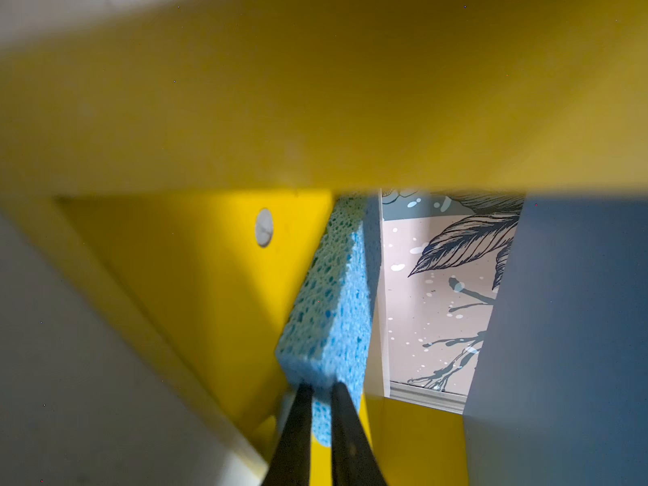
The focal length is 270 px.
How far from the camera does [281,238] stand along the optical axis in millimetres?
85

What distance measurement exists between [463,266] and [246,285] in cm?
55.6

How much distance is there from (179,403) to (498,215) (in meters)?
0.522

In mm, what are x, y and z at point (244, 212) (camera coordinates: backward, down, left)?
(-67, -7, 19)

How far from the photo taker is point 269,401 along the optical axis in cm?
8.1

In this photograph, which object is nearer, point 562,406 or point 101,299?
point 101,299

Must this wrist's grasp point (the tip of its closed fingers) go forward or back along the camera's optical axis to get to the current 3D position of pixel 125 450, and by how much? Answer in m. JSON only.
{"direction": "back", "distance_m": 0.042}

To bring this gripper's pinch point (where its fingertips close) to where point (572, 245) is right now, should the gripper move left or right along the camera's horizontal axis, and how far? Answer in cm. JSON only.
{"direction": "right", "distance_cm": 13.7}

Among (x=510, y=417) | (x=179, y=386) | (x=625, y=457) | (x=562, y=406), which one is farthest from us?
(x=510, y=417)

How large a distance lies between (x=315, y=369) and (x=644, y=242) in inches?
5.19

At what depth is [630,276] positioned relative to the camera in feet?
0.365

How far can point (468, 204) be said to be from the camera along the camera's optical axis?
18.17 inches

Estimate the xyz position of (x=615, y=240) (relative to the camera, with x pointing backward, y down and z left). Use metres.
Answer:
(-0.120, -0.001, -0.127)

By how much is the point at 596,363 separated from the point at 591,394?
0.016 m

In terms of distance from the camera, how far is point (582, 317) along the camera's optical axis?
141mm

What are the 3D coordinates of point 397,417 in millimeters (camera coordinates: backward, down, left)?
(-445, 261, -117)

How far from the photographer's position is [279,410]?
8.8 centimetres

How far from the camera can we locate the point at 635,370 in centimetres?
10.9

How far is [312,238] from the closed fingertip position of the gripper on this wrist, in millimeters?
53

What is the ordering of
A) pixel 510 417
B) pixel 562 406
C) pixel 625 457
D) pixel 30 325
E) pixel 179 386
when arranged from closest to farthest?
pixel 30 325, pixel 179 386, pixel 625 457, pixel 562 406, pixel 510 417

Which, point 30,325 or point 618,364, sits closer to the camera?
point 30,325

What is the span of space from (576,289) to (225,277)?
17.8 cm

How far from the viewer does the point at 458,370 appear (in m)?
0.733

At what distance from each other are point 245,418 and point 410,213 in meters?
0.467

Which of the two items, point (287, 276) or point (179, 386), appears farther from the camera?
point (287, 276)

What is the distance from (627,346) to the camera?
0.113 metres

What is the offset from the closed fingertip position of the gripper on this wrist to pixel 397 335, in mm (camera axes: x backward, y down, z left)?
(-616, 174, -191)
